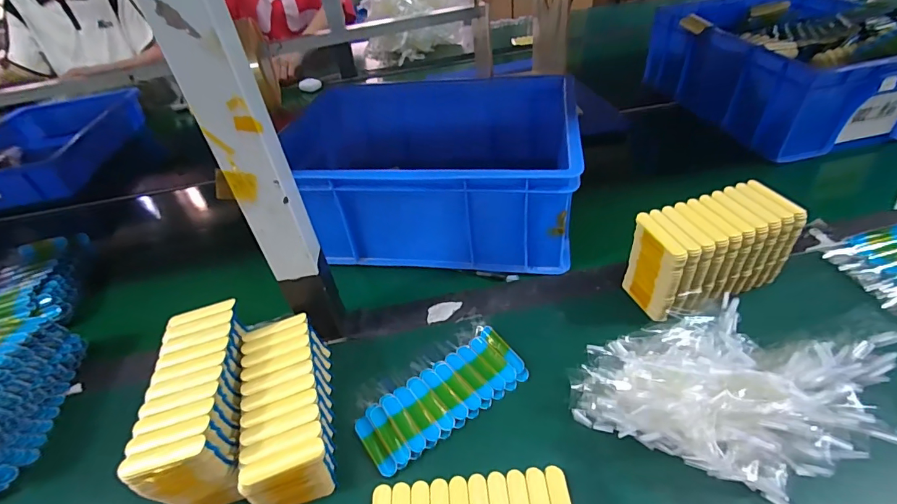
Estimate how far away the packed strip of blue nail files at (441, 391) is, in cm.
40.6
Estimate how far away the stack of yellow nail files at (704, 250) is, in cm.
45.4
